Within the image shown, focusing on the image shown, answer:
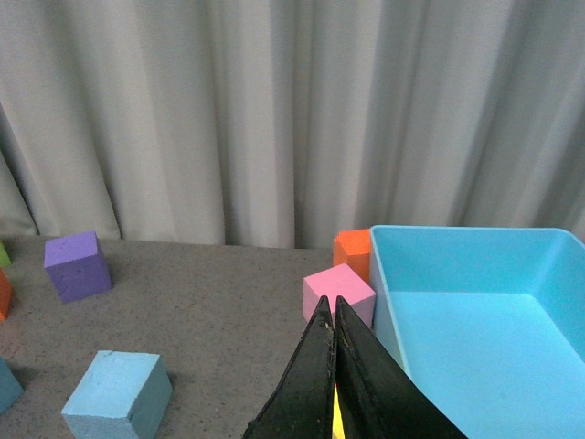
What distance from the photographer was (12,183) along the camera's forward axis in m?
0.554

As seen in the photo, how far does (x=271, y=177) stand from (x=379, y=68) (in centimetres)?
20.0

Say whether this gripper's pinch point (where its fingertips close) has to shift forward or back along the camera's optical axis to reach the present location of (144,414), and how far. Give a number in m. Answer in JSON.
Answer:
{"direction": "forward", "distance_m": 0.207}

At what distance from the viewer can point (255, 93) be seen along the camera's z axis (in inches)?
18.08

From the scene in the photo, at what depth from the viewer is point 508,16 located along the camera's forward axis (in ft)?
1.306

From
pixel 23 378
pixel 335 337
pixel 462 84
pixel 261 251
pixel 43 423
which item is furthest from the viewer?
pixel 261 251

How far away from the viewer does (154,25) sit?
406mm

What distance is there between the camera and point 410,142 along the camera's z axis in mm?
543

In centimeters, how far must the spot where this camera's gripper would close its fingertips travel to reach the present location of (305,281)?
31.4

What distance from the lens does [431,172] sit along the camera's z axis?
0.532m

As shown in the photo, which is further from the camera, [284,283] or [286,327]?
[284,283]

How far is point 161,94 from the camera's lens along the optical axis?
44.7cm

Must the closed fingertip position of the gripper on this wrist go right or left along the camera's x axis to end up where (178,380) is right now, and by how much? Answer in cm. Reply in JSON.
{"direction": "left", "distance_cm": 12.6}

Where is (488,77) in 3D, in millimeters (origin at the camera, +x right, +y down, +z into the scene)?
(235, -176, 434)

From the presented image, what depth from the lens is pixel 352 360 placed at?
7.5 centimetres

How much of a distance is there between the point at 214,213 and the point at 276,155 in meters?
0.145

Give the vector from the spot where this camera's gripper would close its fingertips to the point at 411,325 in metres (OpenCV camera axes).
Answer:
(0.135, 0.099, 0.337)

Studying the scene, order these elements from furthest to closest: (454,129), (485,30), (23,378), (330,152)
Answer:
1. (330,152)
2. (454,129)
3. (485,30)
4. (23,378)

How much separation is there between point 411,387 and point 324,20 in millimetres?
478

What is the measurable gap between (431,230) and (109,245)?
482mm

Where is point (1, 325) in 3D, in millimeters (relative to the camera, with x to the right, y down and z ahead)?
(-354, 123, 438)

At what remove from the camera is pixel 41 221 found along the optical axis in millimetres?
594

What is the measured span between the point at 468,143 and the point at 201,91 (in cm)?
35.6

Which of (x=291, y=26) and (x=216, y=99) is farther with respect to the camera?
(x=216, y=99)

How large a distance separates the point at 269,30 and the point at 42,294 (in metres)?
0.446

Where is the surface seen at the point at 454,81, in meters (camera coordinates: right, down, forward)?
(0.205, -0.180, 0.457)

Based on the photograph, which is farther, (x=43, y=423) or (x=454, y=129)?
(x=454, y=129)
